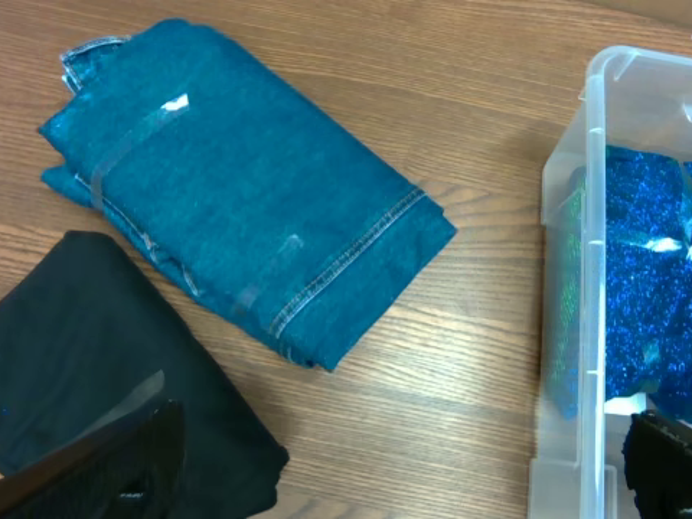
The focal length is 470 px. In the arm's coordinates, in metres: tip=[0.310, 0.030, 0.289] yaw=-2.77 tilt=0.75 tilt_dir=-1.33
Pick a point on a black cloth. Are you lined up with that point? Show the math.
Black cloth: pixel (82, 348)
Spot straight below the gripper: (364, 406)
Offset right in the image ~ -0.198 m
Offset up in the image ~ 0.036 m
Image right, in the arm's axes = (cos(yaw), sin(yaw)) = (cos(-2.77), sin(-2.77)) = (-0.932, -0.363)
Image up, in the arm's axes = (-sin(yaw), cos(yaw)) = (0.363, -0.932)
Move = offset right * image right + offset up * image up = -0.198 * (-0.932, -0.363) + 0.036 * (0.363, -0.932) = (0.198, 0.038) m
Goal = tip + move = (0.310, 0.030) + (0.198, 0.038) = (0.508, 0.068) m
Length of the move = sqrt(0.198**2 + 0.038**2) = 0.202 m
Lined up (within 0.02 m)? 0.202 >= 0.02, so no
